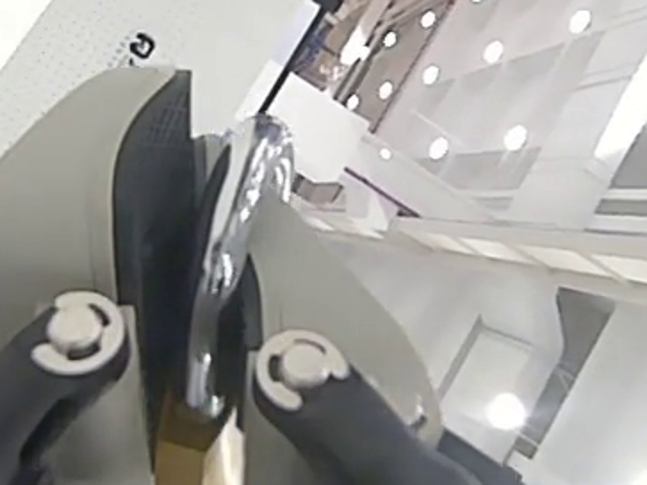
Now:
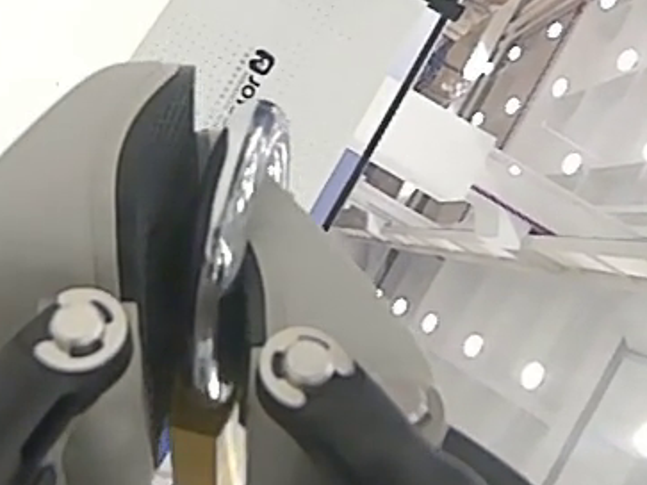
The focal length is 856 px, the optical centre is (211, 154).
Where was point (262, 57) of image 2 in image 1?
[143, 41]
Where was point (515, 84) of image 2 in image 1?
[389, 70]
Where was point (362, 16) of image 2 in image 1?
[246, 3]
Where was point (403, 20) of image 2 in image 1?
[285, 8]
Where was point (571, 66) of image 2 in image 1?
[441, 55]
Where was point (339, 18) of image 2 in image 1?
[223, 4]
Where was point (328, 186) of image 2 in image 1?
hidden
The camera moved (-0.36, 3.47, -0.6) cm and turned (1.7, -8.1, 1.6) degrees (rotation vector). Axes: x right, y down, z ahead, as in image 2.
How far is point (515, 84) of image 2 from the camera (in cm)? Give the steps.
Same point in image 1: (389, 70)
Lens distortion: small
Corrected for the turn = (389, 70) rotated by (-1.7, 8.1, -1.6) degrees = (517, 86)
Shift in x = 517 - 515 = 2 px, too small to triangulate
Depth by eye ≈ 889.6 cm
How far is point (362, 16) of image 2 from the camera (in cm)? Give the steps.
Same point in image 1: (246, 3)
Lens distortion: small
Corrected for the turn = (246, 3) rotated by (-1.7, 8.1, -1.6) degrees = (364, 24)
Shift in y = 24 - 16 = 8 px, too small to triangulate
Depth by eye ≈ 320.5 cm
